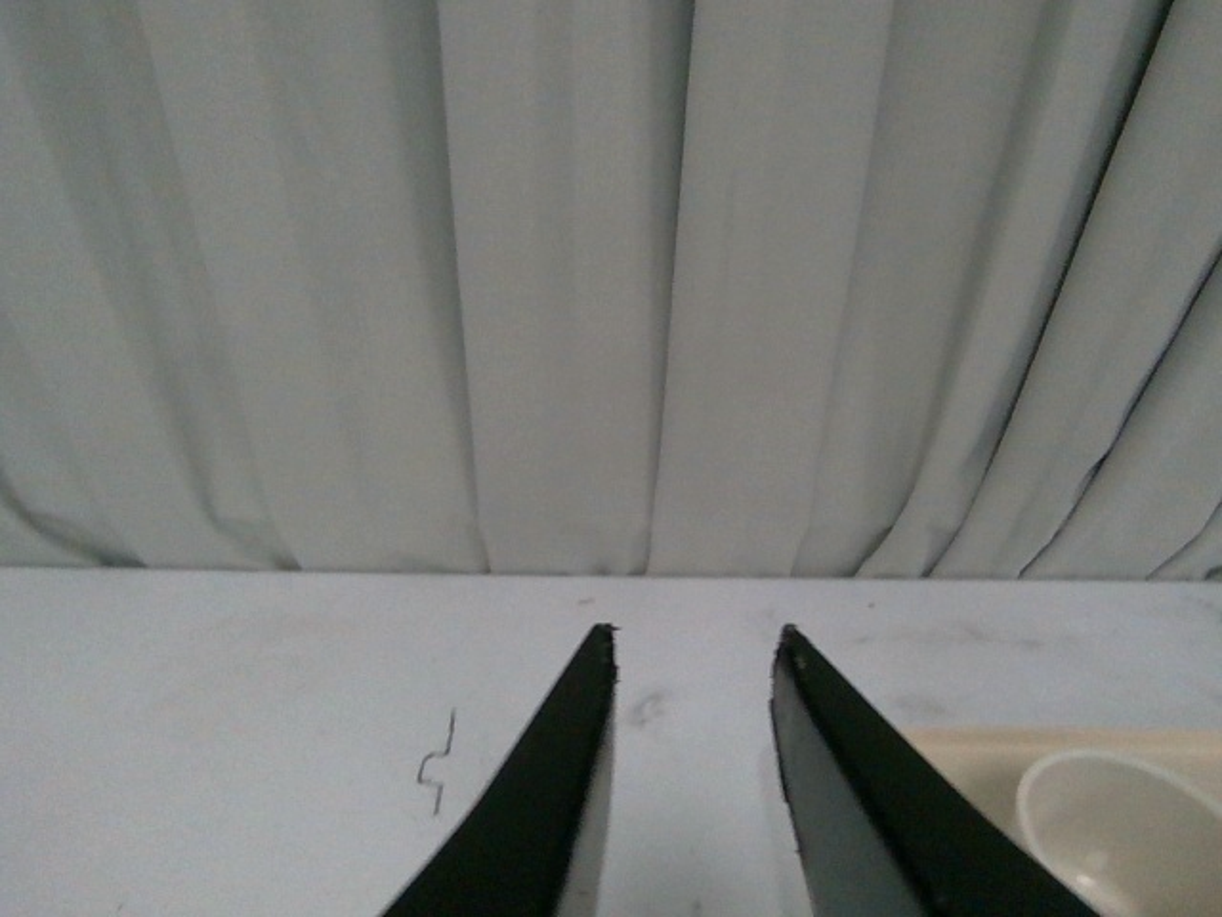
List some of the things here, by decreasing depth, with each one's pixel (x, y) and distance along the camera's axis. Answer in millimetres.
- gray curtain: [663, 287], 429 mm
- white cup: [1133, 837], 359 mm

